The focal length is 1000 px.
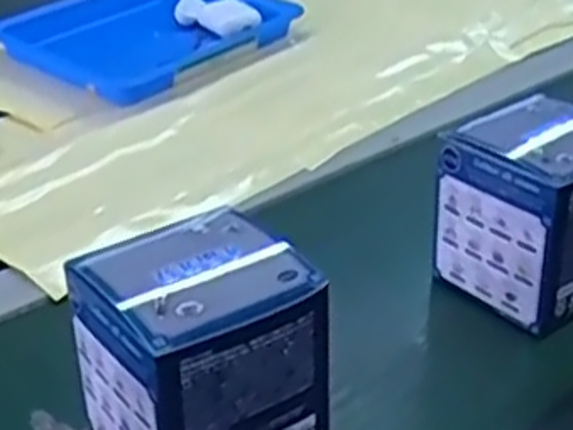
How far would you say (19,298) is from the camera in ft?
1.845

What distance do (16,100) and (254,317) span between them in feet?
1.440

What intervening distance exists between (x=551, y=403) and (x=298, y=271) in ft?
0.518

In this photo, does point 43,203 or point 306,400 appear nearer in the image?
point 306,400

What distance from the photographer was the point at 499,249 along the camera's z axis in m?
0.516

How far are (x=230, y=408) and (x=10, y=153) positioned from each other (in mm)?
380

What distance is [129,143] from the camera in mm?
707

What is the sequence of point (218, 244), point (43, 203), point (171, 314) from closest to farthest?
point (171, 314)
point (218, 244)
point (43, 203)

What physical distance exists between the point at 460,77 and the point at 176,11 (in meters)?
0.262

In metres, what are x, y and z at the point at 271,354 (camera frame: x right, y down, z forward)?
(-0.006, 0.056, 0.401)

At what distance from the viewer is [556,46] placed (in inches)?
34.02

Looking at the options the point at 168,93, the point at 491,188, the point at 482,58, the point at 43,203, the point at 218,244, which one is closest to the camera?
the point at 218,244

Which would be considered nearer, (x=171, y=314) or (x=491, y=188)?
(x=171, y=314)

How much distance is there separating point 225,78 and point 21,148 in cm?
15.8

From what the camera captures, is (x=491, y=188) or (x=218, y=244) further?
(x=491, y=188)

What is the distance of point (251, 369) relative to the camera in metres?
0.399

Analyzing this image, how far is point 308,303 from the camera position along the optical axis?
404 millimetres

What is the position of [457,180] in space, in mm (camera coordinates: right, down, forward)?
(90, -18, 524)

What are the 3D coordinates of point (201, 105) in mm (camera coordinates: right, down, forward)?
(-62, -81, 746)

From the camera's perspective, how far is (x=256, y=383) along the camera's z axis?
40.3cm

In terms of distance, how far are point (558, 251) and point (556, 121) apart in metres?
0.074

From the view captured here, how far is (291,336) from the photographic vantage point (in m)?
0.403

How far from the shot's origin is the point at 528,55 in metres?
0.871
